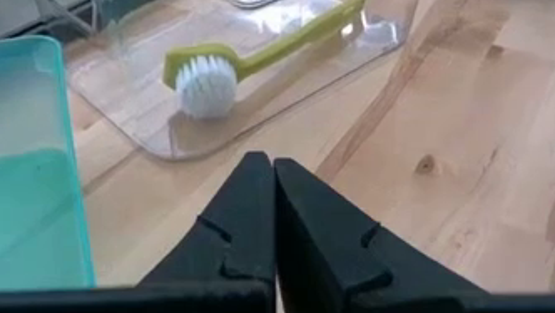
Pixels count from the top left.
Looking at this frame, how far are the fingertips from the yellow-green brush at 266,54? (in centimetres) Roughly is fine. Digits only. 24
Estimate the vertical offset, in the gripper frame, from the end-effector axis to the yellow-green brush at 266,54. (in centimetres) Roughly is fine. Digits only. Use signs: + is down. 5
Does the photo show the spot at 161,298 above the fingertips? no
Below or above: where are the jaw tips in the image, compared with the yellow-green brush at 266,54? below
